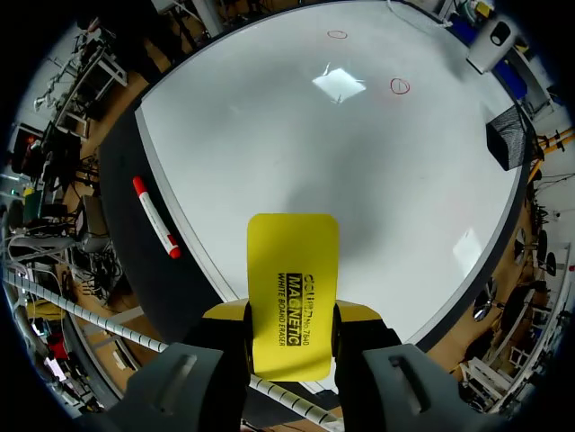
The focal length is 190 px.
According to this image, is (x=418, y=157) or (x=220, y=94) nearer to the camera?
(x=418, y=157)

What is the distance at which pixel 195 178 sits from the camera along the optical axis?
0.653ft

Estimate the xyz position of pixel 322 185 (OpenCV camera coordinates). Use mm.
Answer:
(31, -34, 186)

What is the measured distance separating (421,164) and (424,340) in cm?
22.4

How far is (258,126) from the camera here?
0.647 ft

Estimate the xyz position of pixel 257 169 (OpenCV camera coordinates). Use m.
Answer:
(-0.037, -0.053, 0.193)

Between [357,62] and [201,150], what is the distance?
0.254 meters

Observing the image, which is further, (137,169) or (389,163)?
(137,169)

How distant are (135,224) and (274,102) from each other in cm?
25.8

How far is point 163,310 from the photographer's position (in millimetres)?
196

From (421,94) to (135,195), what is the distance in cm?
45.5

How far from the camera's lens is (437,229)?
6.77 inches

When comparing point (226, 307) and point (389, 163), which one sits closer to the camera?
point (226, 307)

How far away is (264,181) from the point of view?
19.1 centimetres

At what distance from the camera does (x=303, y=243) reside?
92mm

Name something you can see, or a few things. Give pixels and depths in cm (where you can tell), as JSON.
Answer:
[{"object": "red circles", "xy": [337, 34]}, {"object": "eraser", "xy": [293, 297], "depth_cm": 8.7}]

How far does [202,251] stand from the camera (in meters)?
0.192

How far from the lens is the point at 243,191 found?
0.192 meters
